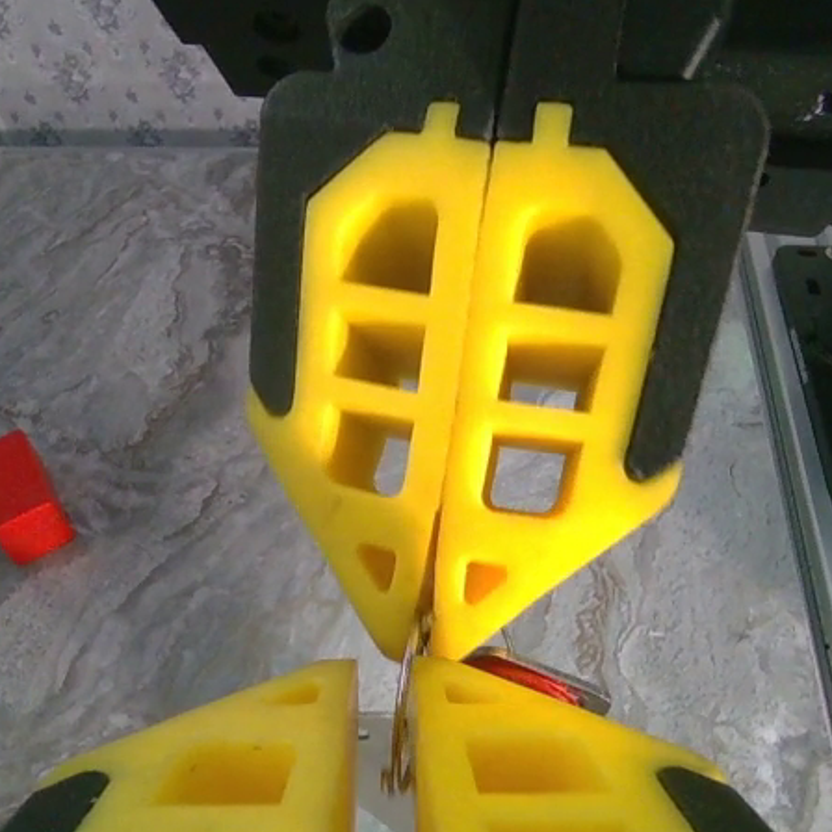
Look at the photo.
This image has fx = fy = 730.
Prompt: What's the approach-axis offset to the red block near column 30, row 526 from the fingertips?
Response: roughly 21.4 cm

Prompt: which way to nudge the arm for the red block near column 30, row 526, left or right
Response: left

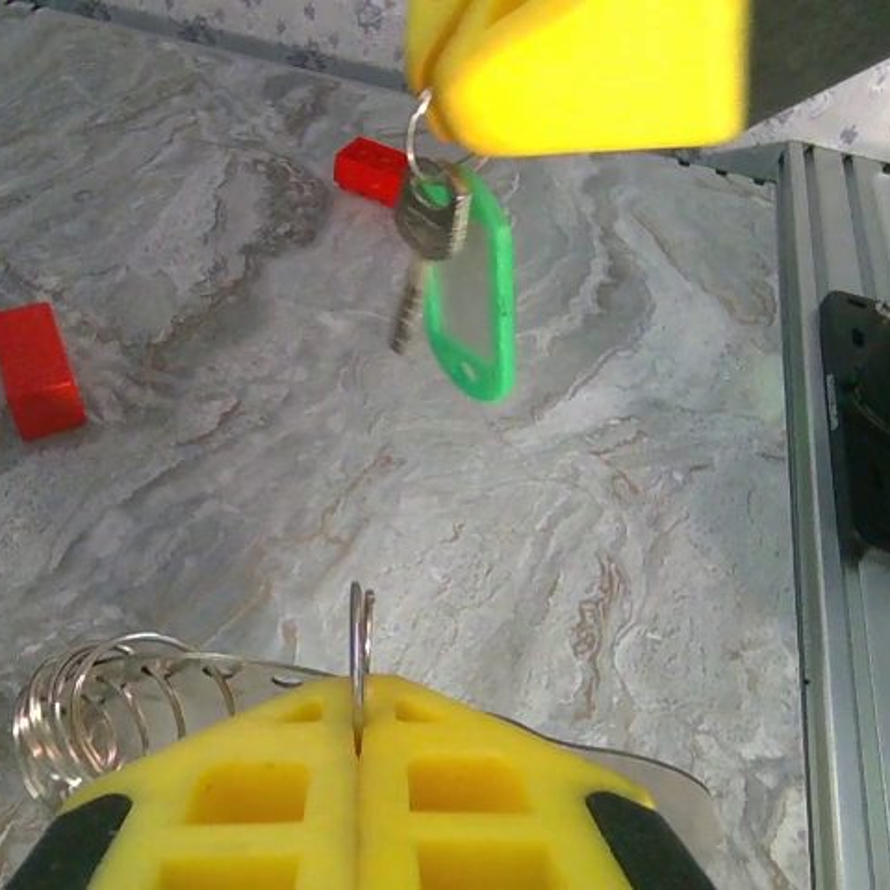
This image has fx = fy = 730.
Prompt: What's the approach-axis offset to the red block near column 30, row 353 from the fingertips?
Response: roughly 24.8 cm

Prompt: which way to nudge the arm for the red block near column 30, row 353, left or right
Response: left

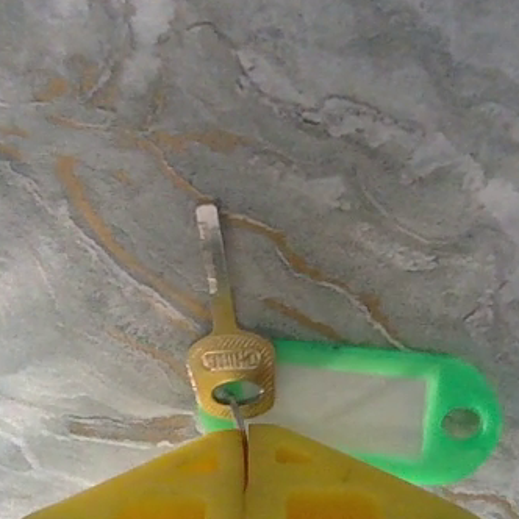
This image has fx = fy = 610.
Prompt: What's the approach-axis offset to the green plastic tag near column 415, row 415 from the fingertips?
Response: roughly 0.8 cm

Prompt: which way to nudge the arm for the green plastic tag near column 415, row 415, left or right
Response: right

